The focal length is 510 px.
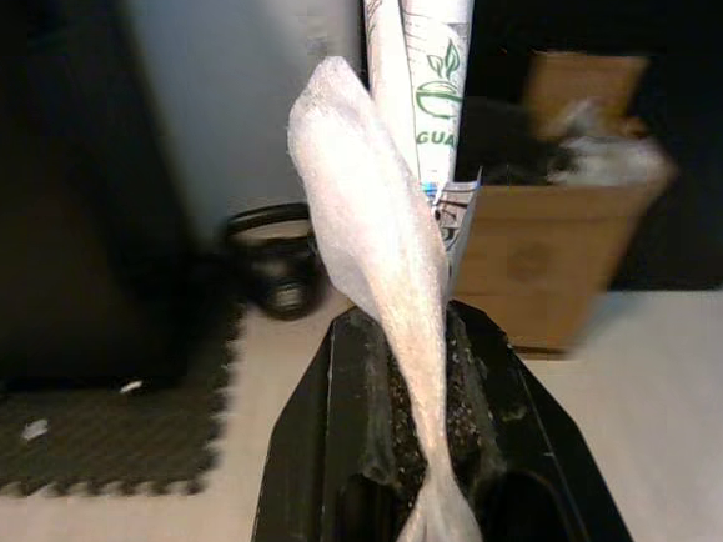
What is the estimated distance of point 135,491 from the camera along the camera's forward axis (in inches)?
30.21

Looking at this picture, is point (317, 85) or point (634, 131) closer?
point (317, 85)

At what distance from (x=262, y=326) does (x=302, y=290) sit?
0.11m

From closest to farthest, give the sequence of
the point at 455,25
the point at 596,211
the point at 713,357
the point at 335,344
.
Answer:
the point at 335,344 → the point at 455,25 → the point at 596,211 → the point at 713,357

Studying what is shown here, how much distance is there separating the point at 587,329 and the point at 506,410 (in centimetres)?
101.9

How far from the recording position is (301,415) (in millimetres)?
65

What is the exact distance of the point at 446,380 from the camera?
6.9 centimetres

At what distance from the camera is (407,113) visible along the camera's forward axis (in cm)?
10.1

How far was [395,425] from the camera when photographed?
0.208ft

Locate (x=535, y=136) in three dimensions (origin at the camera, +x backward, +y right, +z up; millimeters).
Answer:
(-794, 271, 210)

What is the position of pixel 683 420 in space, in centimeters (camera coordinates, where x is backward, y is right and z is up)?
(-85.3, 53.7, -24.9)

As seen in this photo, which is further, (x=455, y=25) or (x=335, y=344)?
(x=455, y=25)

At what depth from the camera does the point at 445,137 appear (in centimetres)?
10.1

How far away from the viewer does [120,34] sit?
2.569 feet

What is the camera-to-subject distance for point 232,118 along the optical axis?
0.93m

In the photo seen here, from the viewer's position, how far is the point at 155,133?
878 millimetres

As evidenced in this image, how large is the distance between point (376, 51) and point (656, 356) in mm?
1016

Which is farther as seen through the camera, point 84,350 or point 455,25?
point 84,350

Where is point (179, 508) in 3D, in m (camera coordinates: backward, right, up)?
(-0.750, -0.275, -0.359)

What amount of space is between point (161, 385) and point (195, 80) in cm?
53.7

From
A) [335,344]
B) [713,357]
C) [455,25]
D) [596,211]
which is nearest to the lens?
[335,344]

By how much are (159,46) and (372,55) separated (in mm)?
880

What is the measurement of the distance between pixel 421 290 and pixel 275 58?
88.3 centimetres
